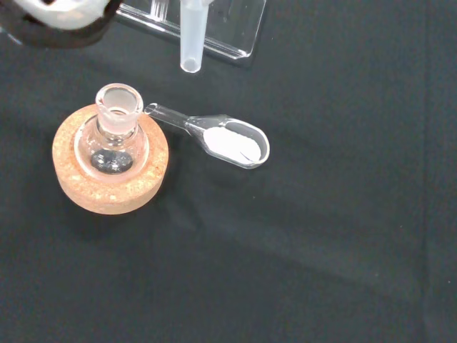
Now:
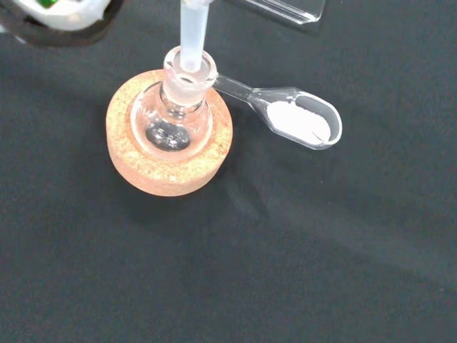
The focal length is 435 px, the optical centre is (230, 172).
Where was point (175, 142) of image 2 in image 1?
[116, 166]
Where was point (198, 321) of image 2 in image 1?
[139, 324]
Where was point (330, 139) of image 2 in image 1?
[260, 159]
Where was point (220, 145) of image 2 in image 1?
[156, 167]
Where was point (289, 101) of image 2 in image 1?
[220, 127]
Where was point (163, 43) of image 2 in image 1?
[109, 79]
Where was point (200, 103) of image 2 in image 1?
[133, 131]
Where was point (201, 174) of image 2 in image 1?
[139, 193]
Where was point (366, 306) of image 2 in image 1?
[292, 305]
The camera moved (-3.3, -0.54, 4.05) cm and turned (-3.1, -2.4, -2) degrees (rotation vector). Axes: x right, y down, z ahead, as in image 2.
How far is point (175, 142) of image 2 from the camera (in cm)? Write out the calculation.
In image 1: (116, 166)
Lens distortion: small
Without the rotation = (116, 166) rotated by (3.1, 2.4, 2) degrees = (136, 139)
Shift in x = 136 - 175 = -39 px
Pixels from centre = 136 - 230 = -94 px
Depth = (focal length × move right - pixels from centre × move ahead) / shift = (435 × (-3.3) - (-94) × 4.05) / (-39) = (-1435.5 - (-380.7)) / (-39) = -1054.8 / (-39) = 27.0 cm
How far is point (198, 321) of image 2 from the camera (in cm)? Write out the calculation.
In image 1: (139, 324)
Lens distortion: small
Without the rotation = (139, 324) rotated by (3.1, 2.4, 2) degrees = (155, 294)
Shift in x = 155 - 198 = -43 px
Pixels from centre = 155 - 230 = -75 px
Depth = (focal length × move right - pixels from centre × move ahead) / shift = (435 × (-3.3) - (-75) × 4.05) / (-43) = (-1435.5 - (-303.75)) / (-43) = -1131.75 / (-43) = 26.3 cm
